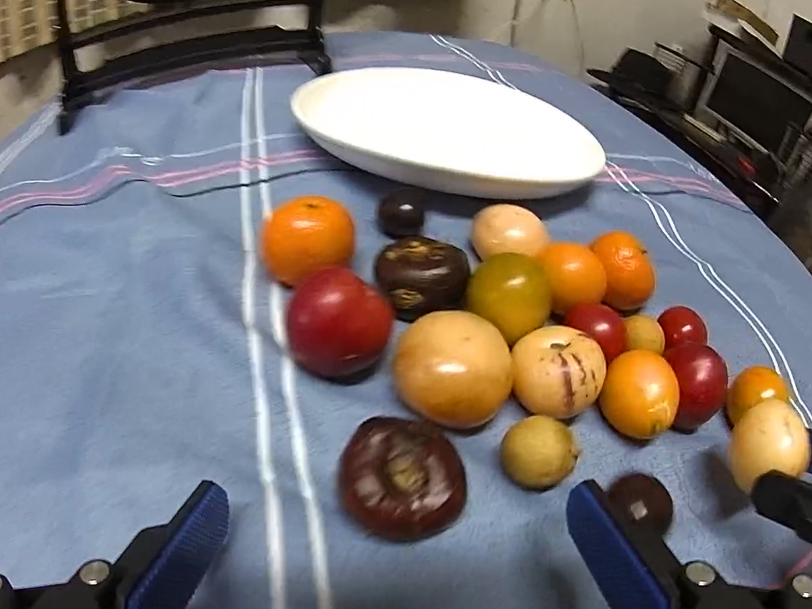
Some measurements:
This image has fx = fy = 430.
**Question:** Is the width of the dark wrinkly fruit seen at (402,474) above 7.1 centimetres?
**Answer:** no

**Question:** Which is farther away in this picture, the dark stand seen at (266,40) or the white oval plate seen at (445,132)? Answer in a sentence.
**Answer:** Looking at the dark stand seen at (266,40) and the white oval plate seen at (445,132), the one further back is the dark stand.

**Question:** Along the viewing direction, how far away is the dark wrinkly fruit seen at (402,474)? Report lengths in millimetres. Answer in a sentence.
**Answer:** The dark wrinkly fruit seen at (402,474) lies at roughly 130 millimetres from the camera.

